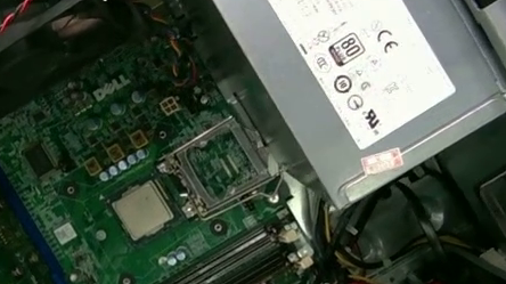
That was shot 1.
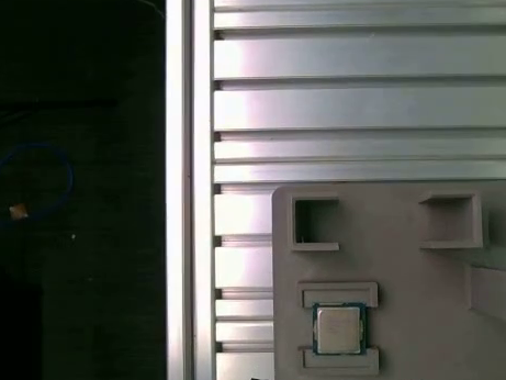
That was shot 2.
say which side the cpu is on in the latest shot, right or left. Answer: right
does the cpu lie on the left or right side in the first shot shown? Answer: left
